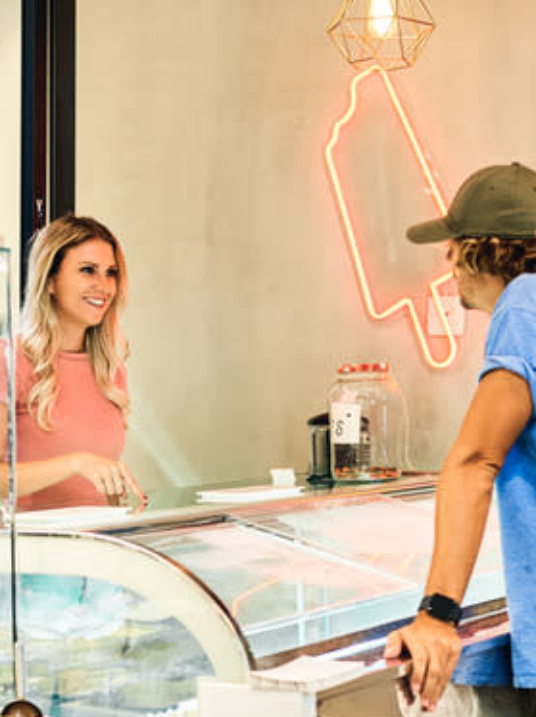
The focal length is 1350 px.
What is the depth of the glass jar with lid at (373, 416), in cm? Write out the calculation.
Edge pixels: (365, 363), (371, 483)
True size ≈ 37.7 cm
Size in pixels = sqrt((371 - 365)^2 + (483 - 363)^2) = 120 px
Depth = focal length * true size / size in pixels = 1350 * 37.7 / 120 = 424.1 cm
